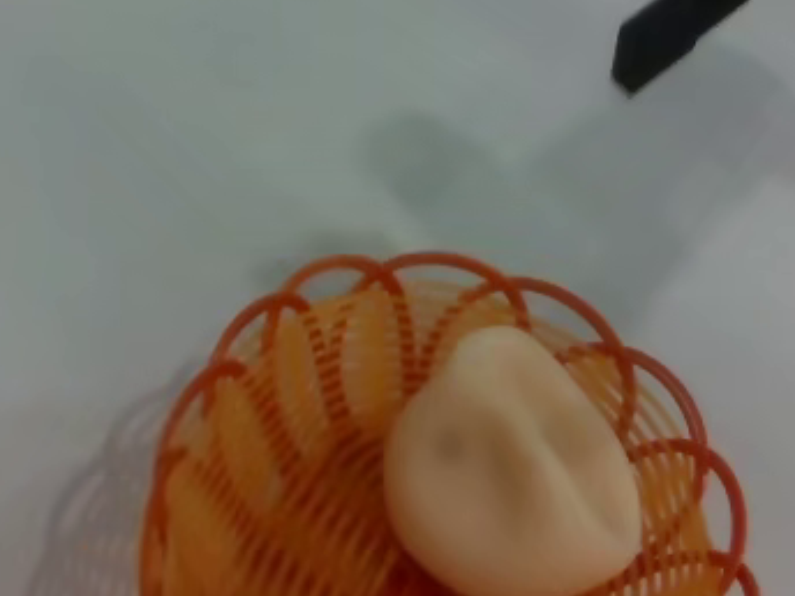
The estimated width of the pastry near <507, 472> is 5.9 centimetres.
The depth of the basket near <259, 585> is 32.4 centimetres.
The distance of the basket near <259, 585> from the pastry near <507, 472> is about 6.2 centimetres.
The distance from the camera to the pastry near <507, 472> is 32.2 centimetres.
